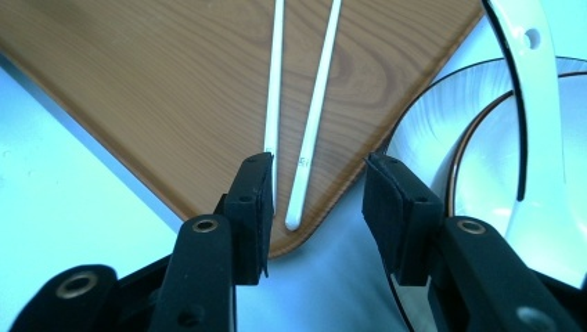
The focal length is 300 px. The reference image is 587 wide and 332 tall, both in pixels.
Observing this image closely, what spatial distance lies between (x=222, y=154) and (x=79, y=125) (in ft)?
0.297

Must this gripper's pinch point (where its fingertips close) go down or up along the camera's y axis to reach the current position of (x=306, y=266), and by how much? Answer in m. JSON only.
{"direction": "down", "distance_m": 0.042}

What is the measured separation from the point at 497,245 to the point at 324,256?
9.3cm

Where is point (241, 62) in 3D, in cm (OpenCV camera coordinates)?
(-3.3, -6.6, 19.3)

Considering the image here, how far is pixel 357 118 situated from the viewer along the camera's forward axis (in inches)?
6.87

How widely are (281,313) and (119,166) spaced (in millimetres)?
117

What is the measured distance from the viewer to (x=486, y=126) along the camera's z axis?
9.5cm

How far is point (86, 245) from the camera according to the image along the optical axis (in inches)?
5.90

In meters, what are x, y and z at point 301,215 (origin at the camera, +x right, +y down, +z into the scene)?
(0.004, 0.024, 0.146)

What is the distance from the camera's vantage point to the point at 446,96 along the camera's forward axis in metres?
0.153

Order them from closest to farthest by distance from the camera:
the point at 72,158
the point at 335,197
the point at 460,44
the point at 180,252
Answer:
the point at 180,252
the point at 335,197
the point at 72,158
the point at 460,44

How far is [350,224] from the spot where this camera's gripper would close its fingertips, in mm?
50

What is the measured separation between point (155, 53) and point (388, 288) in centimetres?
19.7

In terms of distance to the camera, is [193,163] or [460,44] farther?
[460,44]

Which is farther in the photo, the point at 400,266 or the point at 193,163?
the point at 193,163

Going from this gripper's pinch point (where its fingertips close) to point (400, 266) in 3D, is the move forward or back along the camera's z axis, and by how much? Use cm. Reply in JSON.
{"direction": "back", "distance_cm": 3.6}

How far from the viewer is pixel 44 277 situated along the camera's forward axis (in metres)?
0.144

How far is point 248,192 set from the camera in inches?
3.08

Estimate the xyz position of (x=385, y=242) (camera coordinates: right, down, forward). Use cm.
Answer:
(2.6, 2.1, 8.3)

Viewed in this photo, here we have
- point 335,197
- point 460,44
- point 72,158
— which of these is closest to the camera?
point 335,197

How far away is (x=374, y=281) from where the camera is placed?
14.1 centimetres

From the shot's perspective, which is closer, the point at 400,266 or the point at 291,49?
the point at 400,266

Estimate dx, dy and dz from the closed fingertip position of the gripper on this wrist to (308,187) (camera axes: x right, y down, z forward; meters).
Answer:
(-0.001, 0.005, 0.045)

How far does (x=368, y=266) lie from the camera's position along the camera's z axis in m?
0.144

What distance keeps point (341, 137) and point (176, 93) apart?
103 mm

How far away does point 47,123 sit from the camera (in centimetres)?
18.0

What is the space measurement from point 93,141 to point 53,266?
69mm
